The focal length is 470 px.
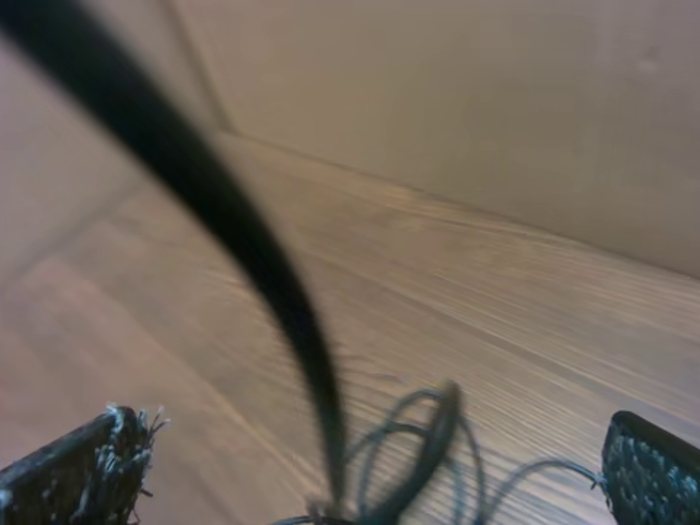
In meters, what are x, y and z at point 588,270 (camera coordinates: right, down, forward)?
(0.266, 0.009, 0.509)

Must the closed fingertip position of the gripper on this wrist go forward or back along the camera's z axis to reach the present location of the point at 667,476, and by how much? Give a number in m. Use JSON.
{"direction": "back", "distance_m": 0.024}

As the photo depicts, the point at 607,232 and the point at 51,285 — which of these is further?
the point at 51,285

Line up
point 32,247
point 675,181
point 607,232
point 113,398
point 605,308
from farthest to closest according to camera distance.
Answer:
1. point 32,247
2. point 113,398
3. point 607,232
4. point 605,308
5. point 675,181

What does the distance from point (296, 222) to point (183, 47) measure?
423 millimetres

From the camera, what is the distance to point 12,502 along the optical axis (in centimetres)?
6.6

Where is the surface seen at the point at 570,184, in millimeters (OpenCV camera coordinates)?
(242, -85, 499)

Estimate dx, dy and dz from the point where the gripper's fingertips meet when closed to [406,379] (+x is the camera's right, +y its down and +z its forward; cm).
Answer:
(5.2, 8.6, 39.0)

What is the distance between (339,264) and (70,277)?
0.45 metres

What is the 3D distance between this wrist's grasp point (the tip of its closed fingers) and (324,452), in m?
0.39

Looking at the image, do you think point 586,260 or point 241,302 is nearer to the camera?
point 586,260

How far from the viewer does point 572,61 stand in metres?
0.41

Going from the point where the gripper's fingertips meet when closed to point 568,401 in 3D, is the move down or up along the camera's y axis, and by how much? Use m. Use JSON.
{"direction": "down", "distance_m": 0.094}

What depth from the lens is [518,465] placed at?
0.40 m

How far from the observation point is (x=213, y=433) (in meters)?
0.51

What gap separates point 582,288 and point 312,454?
0.33 meters

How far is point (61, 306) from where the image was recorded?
2.384ft

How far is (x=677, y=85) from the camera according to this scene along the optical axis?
1.191ft

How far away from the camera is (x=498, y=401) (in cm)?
44.1

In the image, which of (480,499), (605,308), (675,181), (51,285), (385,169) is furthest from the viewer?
(51,285)

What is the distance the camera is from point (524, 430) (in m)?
0.41

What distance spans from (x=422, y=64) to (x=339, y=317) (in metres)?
0.30

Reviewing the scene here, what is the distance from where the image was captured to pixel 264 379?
0.54 metres

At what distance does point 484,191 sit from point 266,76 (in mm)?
395

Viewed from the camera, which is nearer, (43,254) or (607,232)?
(607,232)

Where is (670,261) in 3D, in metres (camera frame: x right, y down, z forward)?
(0.341, -0.001, 0.477)

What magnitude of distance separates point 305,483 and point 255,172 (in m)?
0.55
